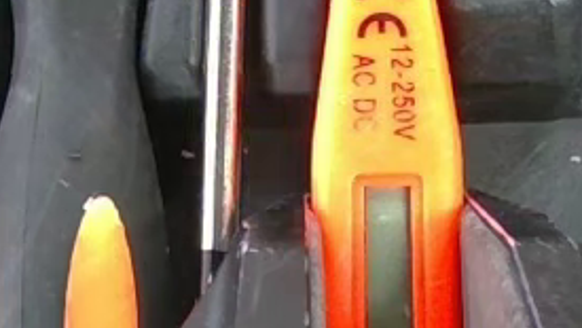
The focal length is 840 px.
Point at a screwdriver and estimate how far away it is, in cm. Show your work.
Position in the image: (386, 197)
Opposite edges: (313, 167), (463, 163)
Apparent size = √((463 − 313)² + (167 − 163)²) = 150 px
Actual size ≈ 1.7 cm
Distance = focal length × actual size / apparent size = 840 × 1.7 / 150 = 9.5 cm
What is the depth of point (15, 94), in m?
0.11
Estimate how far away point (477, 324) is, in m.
0.09
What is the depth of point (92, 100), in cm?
10.6
